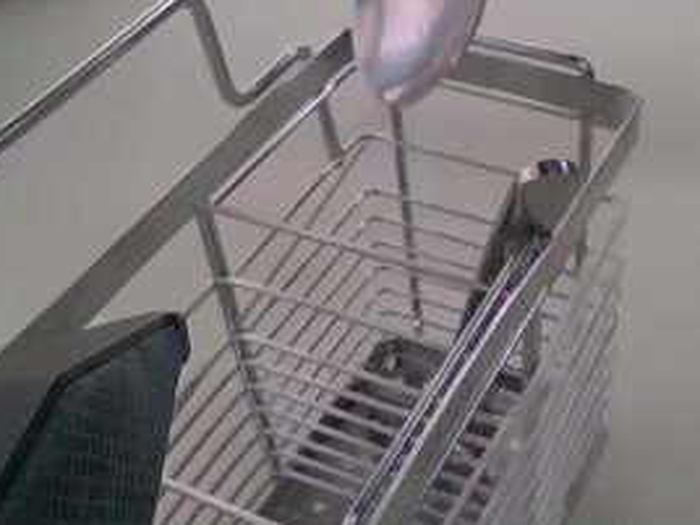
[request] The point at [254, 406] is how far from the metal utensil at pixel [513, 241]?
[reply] approx. 11.7 centimetres
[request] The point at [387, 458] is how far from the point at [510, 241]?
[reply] approx. 5.1 centimetres
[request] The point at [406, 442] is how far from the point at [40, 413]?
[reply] approx. 12.5 centimetres
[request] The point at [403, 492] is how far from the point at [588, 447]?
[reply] approx. 15.6 centimetres
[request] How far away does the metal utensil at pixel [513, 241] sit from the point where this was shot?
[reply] approx. 20.2 centimetres
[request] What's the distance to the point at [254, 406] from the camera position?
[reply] approx. 29.4 centimetres
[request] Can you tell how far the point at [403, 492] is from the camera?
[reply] approx. 16.2 centimetres
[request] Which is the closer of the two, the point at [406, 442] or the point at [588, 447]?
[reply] the point at [406, 442]
